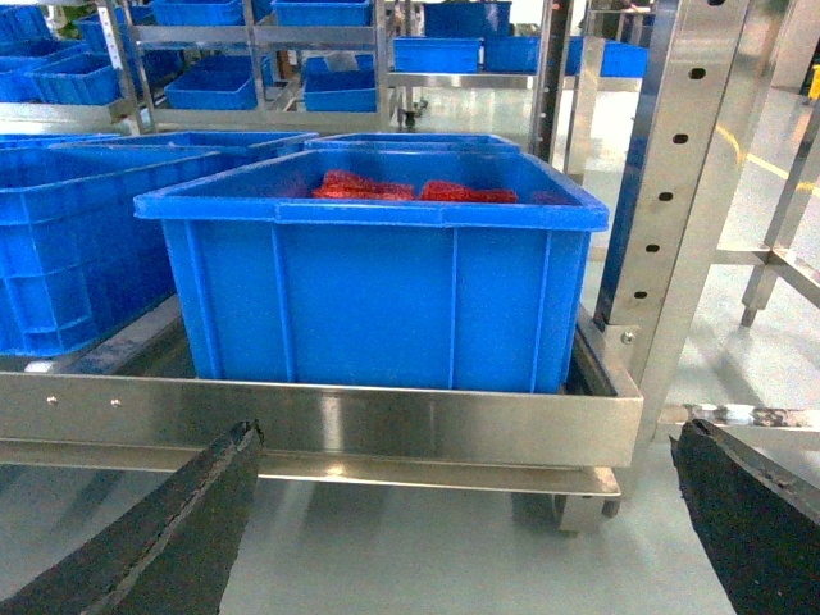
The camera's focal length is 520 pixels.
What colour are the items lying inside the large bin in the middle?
Red
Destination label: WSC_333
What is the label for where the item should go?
The destination label is WSC_333.
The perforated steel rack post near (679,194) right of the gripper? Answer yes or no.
yes
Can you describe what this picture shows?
Plastic bins sit on a metal rack, with more bins on shelves behind and a gripper's dark fingers in the foreground.
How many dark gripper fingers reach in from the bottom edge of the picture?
There are two dark gripper fingers.
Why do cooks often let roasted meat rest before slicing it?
Resting helps the meat keep more of its juices when it is cut.
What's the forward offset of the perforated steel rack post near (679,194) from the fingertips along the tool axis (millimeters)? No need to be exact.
376 millimeters.
